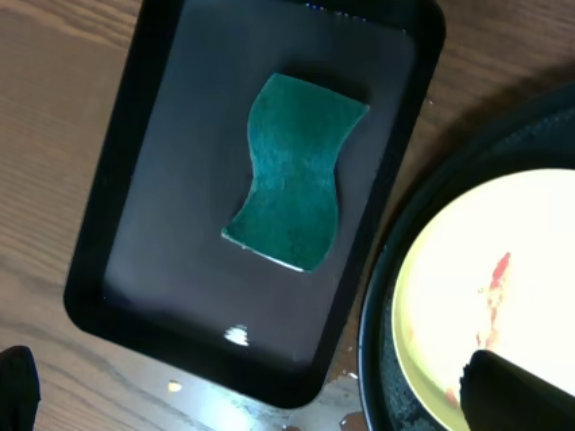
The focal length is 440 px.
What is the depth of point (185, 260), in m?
0.33
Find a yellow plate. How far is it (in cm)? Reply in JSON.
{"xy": [539, 276], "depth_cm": 28.5}
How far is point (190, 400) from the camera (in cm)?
33.7
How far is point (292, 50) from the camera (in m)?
0.31
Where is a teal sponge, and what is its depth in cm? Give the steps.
Position in the image: (305, 116)
Edge pixels: (271, 259), (315, 86)
Apparent span = sqrt((315 - 271)^2 + (259 - 86)^2) = 179 px
Actual span ≈ 11.4 cm
Distance = focal length * actual span / apparent span = 440 * 11.4 / 179 = 28.0 cm
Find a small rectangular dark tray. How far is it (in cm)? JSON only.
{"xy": [180, 296], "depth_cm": 33.1}
